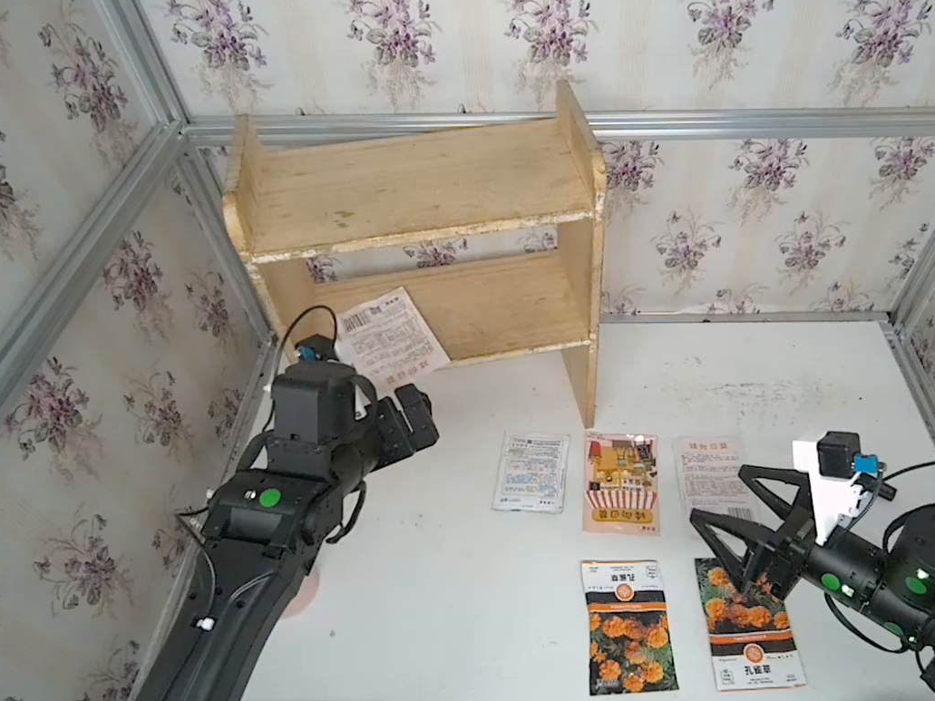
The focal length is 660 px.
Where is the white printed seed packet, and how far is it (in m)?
(533, 466), 1.022 m
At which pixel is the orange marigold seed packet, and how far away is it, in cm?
(630, 647), 84.6 cm
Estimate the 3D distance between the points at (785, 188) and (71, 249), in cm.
99.2
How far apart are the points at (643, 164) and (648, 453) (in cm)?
45.8
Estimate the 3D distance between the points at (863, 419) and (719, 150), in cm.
49.7
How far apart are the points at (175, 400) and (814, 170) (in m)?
1.04
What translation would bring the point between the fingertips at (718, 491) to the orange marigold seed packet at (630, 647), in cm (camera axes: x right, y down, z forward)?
-6.4, 23.4, 20.9
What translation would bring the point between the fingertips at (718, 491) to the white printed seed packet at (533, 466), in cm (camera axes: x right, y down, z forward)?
-19.6, 2.5, 38.5
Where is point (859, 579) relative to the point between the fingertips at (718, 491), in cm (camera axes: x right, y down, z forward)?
9.4, 5.6, -9.3
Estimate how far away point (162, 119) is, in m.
0.92
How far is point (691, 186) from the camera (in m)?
1.08
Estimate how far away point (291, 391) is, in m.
0.53
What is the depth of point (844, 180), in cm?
107.5
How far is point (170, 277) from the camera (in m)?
0.95
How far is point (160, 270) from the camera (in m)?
0.94
